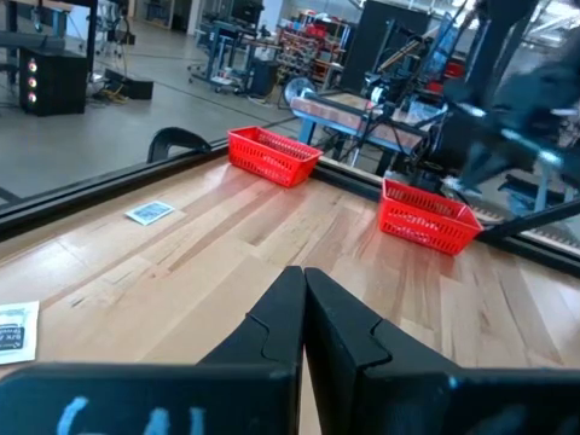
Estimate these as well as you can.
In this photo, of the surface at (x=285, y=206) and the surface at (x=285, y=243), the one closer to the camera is the surface at (x=285, y=243).
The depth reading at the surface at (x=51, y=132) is 291.2 cm.
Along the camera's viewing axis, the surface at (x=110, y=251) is 37.9 cm out.
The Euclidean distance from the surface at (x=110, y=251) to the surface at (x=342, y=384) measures 36.2 cm.
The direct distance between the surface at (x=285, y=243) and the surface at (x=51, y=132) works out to 310.4 cm.
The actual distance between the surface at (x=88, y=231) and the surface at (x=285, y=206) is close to 29.3 cm.
